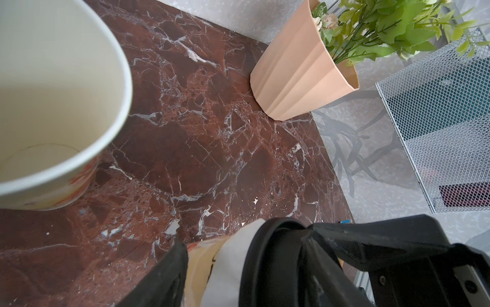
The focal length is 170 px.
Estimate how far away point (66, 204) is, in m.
0.167
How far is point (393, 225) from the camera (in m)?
0.112
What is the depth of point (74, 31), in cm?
8.3
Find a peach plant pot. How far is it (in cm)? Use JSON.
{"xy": [298, 80], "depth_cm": 33.2}
